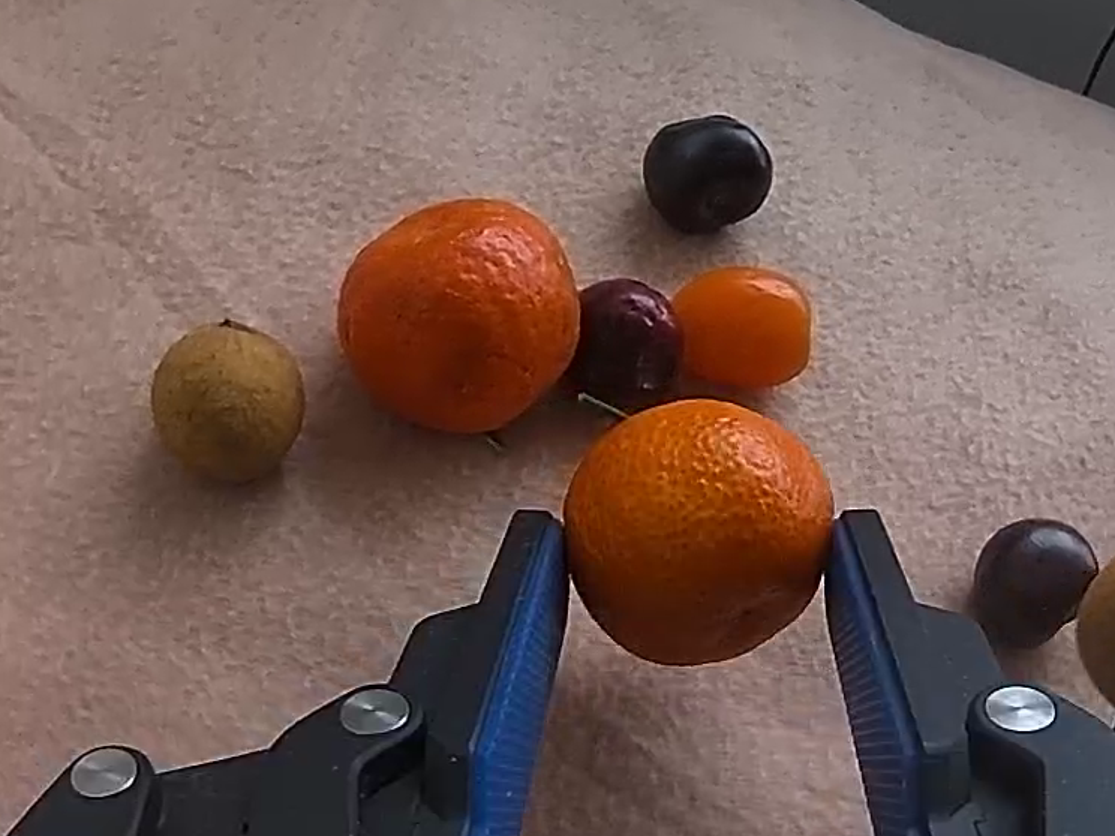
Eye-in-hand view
Which is smaller in the real world: the brown round fruit at (228, 394) or the bigger mandarin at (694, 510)?
the brown round fruit
Getting the bigger mandarin to the brown round fruit at (228, 394) means moving it which way on screen, right or left?
left
